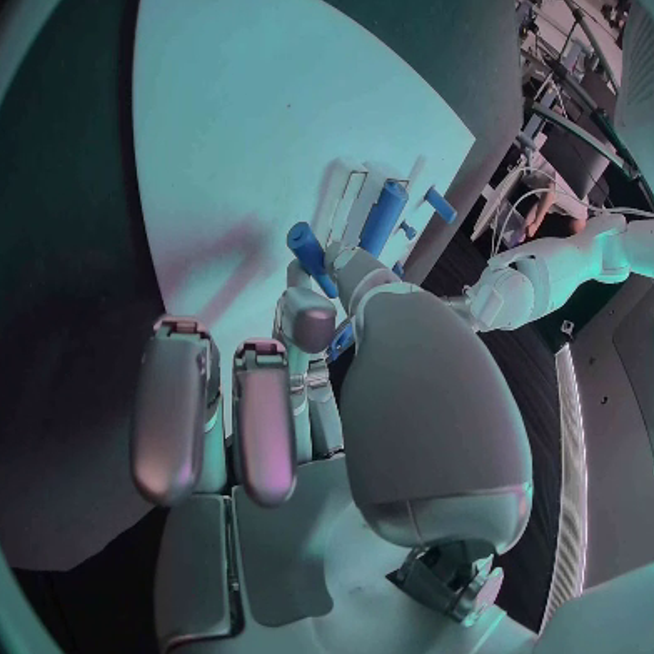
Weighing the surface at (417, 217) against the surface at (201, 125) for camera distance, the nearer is the surface at (201, 125).
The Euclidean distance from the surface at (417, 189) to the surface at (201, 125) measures twenty-three centimetres.
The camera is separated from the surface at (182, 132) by six centimetres.
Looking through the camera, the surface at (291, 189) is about twelve centimetres away.
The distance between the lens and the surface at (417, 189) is twenty-three centimetres.
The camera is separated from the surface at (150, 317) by eleven centimetres.
